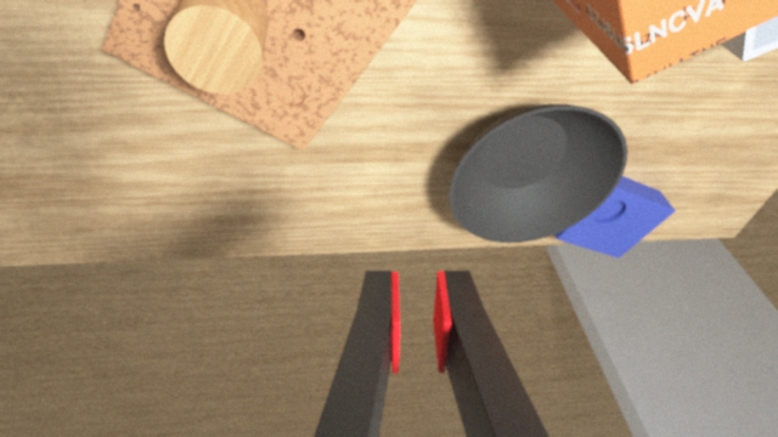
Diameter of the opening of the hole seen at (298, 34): 0.8 centimetres
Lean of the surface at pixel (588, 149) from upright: 43°
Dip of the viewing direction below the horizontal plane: 44°
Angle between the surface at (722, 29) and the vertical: 90°
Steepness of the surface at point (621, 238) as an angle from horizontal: 0°
